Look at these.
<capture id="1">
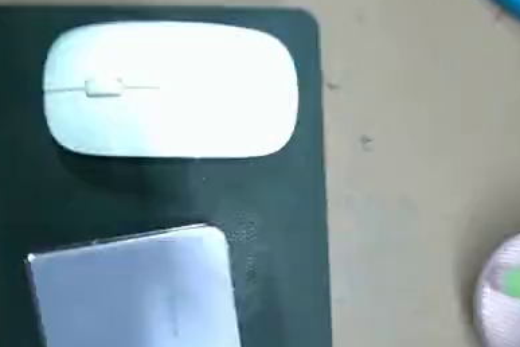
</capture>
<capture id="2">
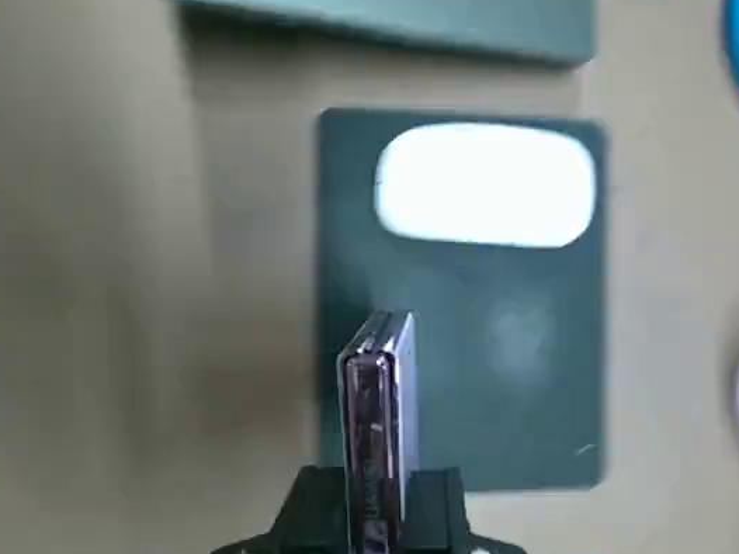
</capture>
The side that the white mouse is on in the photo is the right.
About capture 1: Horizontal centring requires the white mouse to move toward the right.
